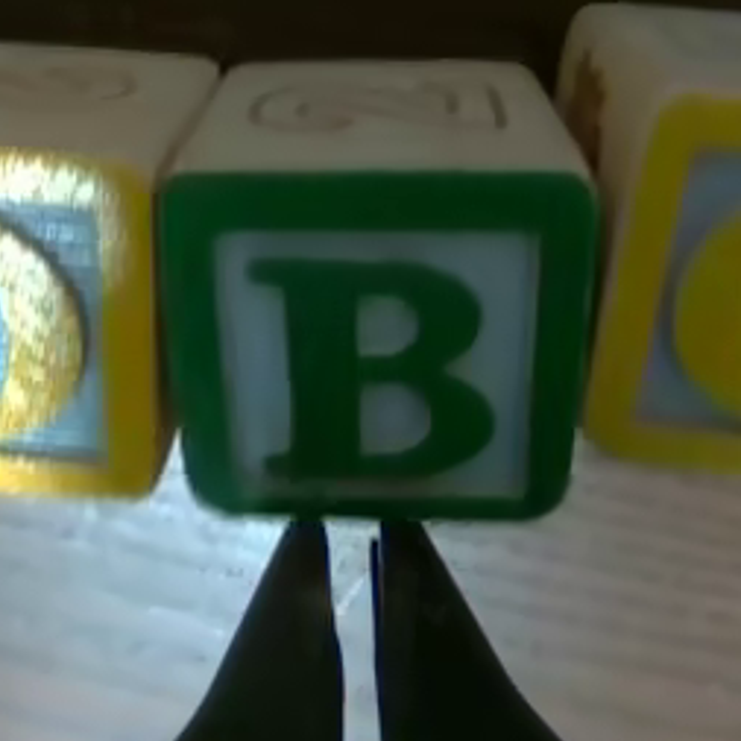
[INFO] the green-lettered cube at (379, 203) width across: 1.2 inches.
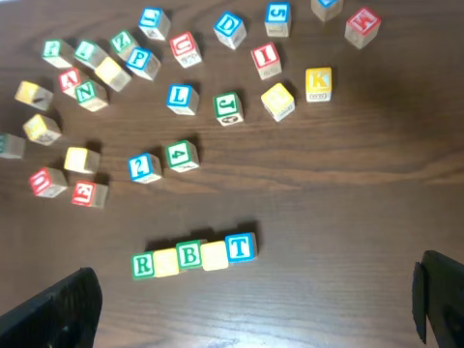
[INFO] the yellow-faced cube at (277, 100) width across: 1.3 inches.
